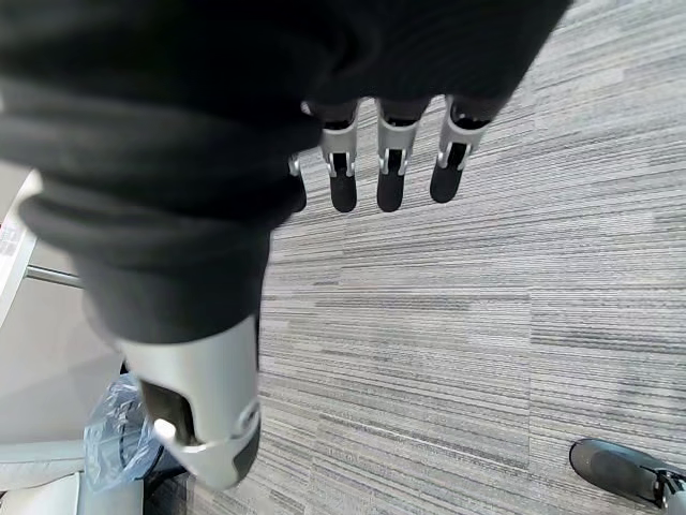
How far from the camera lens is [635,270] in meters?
0.518

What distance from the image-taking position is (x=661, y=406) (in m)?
0.463

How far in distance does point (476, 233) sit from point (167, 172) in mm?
704

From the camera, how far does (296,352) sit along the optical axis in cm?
88.4

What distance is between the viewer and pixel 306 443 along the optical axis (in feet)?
2.605

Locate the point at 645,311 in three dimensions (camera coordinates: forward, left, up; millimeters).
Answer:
(501, -474, -60)

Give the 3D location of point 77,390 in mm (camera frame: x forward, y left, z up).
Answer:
(1288, 956, -452)

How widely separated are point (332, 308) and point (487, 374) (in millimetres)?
378

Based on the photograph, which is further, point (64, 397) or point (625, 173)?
point (64, 397)

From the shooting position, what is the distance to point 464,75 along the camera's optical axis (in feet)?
0.213

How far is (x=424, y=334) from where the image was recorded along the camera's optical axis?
0.688 metres

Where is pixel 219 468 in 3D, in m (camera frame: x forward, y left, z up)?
(0.081, 0.026, -0.047)

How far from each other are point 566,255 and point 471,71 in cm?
63.7

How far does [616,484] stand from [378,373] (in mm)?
402

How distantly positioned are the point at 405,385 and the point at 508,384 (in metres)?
0.189

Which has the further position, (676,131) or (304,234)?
(304,234)

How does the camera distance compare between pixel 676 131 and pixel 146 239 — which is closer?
pixel 146 239

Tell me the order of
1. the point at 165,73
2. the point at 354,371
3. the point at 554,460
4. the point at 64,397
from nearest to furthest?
the point at 165,73, the point at 554,460, the point at 354,371, the point at 64,397

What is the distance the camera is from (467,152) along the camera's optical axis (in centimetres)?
14.7

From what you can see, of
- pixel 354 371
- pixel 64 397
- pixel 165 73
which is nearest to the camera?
pixel 165 73

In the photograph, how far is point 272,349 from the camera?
3.081 feet

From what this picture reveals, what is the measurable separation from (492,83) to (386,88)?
2.1cm

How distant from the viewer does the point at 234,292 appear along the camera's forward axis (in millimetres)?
58
